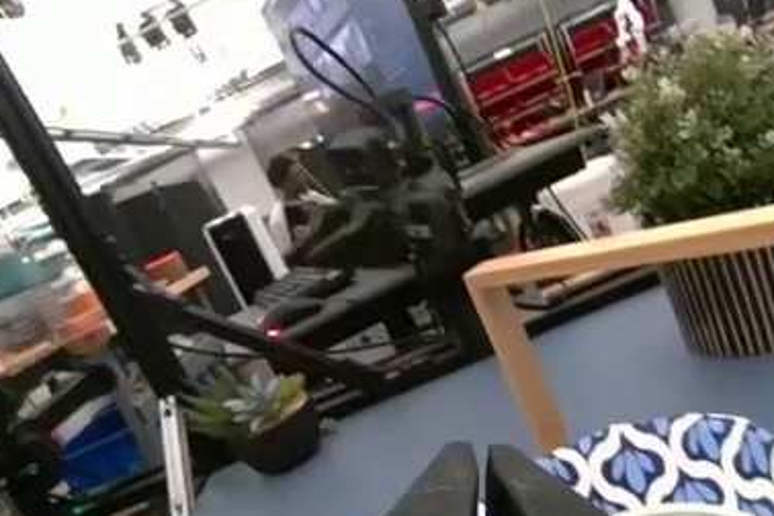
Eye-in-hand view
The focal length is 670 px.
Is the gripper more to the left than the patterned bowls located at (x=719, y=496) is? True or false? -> true
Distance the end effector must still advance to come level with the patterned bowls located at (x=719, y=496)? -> Still 13.8 cm.
